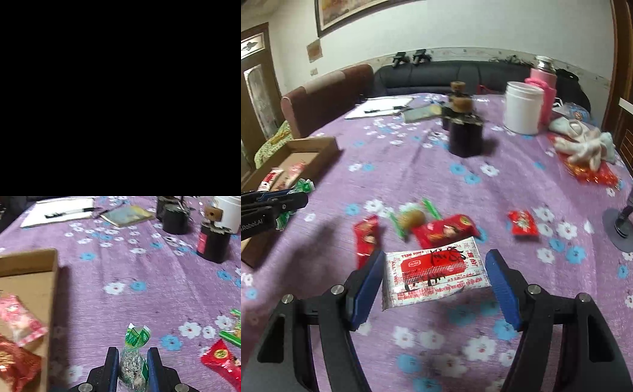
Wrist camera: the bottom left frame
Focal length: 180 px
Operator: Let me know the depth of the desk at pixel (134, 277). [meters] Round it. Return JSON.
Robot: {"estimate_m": 0.26}
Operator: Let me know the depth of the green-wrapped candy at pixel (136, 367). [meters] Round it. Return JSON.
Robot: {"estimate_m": 0.11}
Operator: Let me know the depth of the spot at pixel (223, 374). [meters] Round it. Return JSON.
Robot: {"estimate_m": 0.15}
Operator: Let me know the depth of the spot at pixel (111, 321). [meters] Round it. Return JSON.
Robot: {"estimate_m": 0.21}
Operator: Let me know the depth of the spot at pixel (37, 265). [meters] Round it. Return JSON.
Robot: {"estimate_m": 0.26}
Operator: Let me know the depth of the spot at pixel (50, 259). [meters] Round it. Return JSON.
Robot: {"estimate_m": 0.26}
